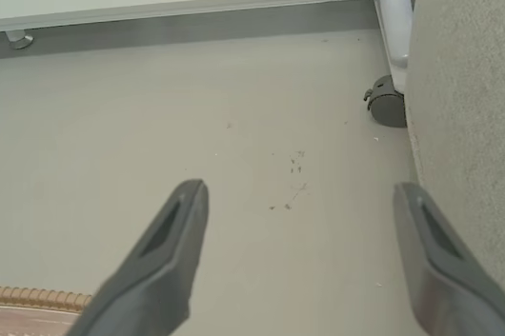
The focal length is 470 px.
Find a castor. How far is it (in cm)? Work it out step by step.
Position in the image: (387, 102)
Edges: (373, 85), (401, 126)
Span in the image = sqrt((401 - 373)^2 + (126 - 85)^2) = 50 px
Actual span ≈ 5.9 cm
Depth = focal length * actual span / span in the image = 470 * 5.9 / 50 = 55.5 cm
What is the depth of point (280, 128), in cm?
57.1
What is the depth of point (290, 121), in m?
0.578
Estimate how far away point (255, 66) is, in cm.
65.4
